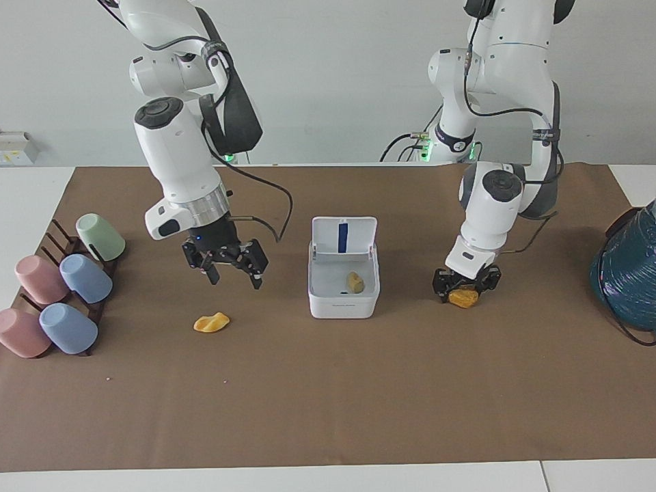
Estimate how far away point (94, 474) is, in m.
0.766
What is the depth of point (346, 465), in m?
0.779
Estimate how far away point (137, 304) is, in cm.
96.7
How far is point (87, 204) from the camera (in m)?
1.143
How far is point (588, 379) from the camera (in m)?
0.886
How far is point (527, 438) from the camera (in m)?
0.813
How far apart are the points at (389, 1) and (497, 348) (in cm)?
123.4
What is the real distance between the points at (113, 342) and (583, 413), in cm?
99.5
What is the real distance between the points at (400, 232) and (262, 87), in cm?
100.4
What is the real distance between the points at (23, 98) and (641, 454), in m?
2.300
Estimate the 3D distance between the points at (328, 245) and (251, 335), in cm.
26.2
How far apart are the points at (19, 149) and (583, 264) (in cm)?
220.7
